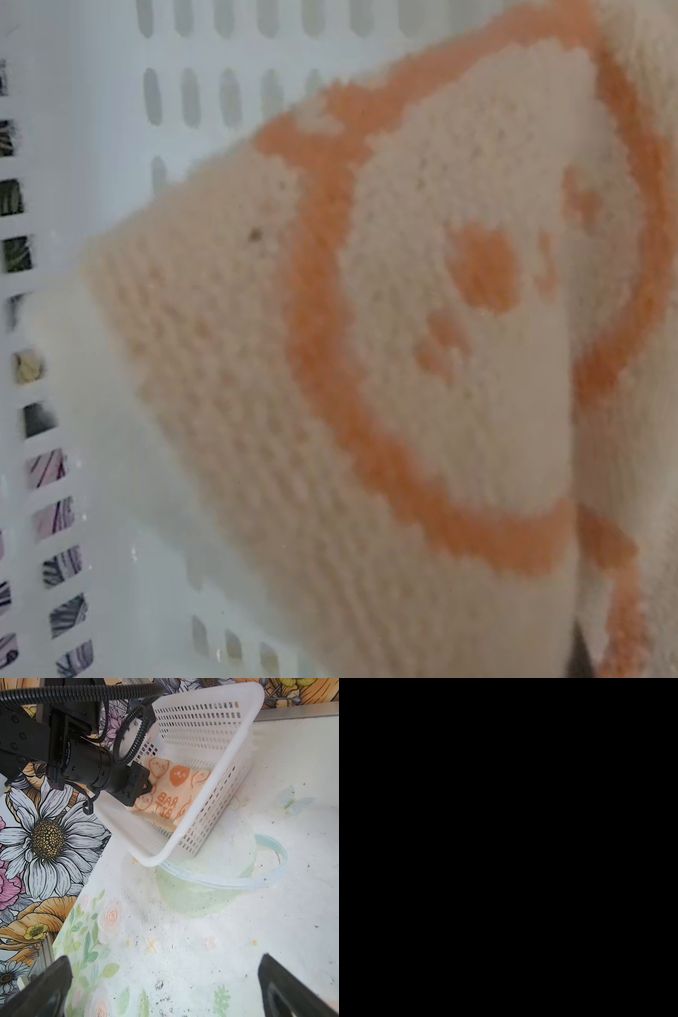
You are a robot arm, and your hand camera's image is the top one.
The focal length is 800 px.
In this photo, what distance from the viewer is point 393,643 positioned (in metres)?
0.066

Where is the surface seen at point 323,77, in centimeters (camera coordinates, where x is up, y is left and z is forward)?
(4.4, 0.3, 14.3)

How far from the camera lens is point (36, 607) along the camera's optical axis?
0.632ft

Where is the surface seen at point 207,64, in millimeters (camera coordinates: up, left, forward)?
(49, 24, 156)

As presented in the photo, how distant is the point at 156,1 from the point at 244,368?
11.4cm

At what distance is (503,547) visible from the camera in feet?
0.220

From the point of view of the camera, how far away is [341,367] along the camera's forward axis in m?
0.066

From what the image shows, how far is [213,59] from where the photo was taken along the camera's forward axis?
155 millimetres

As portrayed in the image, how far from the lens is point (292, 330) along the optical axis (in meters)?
0.066

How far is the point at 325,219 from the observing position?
0.068 metres

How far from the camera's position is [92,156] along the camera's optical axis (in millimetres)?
175

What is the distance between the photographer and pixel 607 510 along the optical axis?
9.2 cm

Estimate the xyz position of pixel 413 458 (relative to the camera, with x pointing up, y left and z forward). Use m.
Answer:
(-0.008, -0.006, 0.066)
